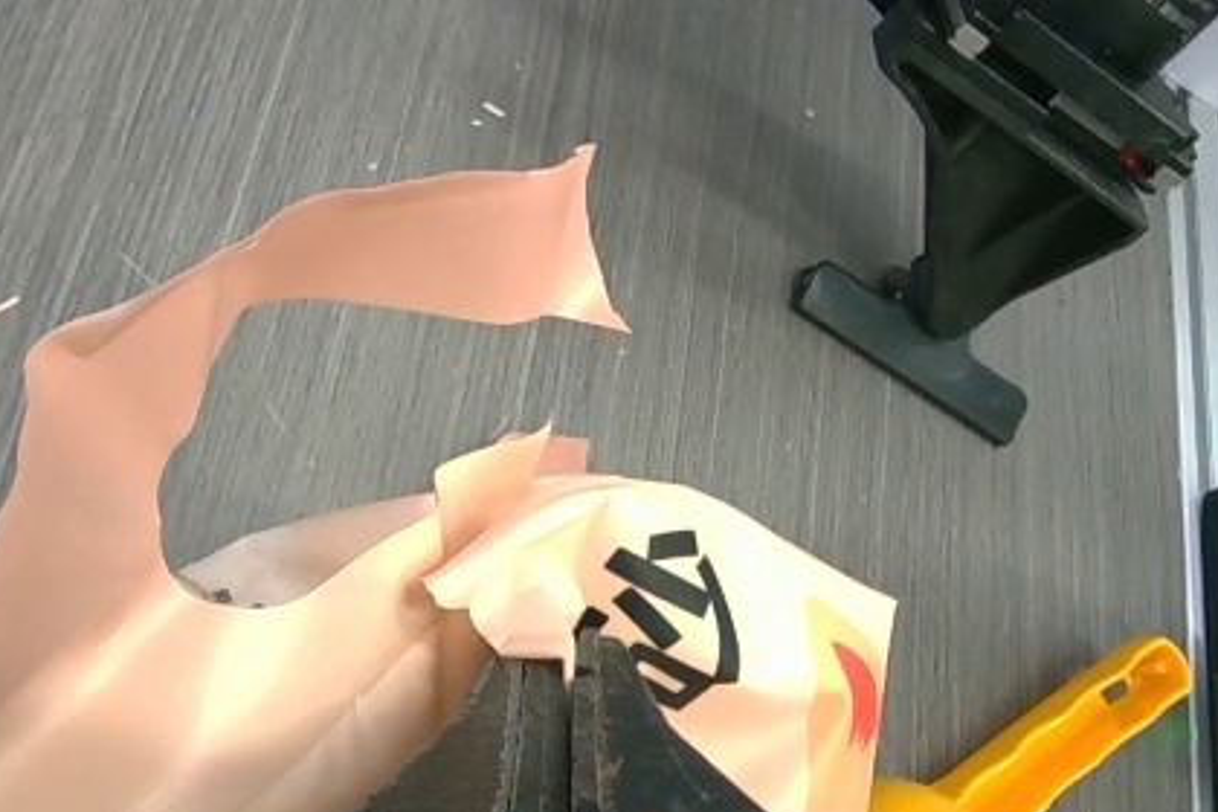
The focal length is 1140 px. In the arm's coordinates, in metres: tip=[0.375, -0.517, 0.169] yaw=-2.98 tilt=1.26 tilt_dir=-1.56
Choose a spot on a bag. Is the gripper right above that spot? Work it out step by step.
Bag: at (407, 593)
Where the gripper would land: (307, 780)
Gap right in the image: about -0.020 m (as if seen from straight overhead; perspective puts the point's pixel right of the landing spot)
Gap up in the image: about 0.007 m
Image right, in the arm's axes = (cos(yaw), sin(yaw)) = (cos(-2.98), sin(-2.98)) = (-0.987, -0.161)
Image up, in the arm's axes = (-sin(yaw), cos(yaw)) = (0.161, -0.987)
Move = gap right * image right + gap up * image up = -0.020 * (-0.987, -0.161) + 0.007 * (0.161, -0.987) = (0.021, -0.004) m
Target = tip + move = (0.375, -0.517) + (0.021, -0.004) = (0.396, -0.521) m
Distance to move = sqrt(0.021^2 + (-0.004)^2) = 0.021 m
Lined up (within 0.02 m)? 0.021 >= 0.02, so no
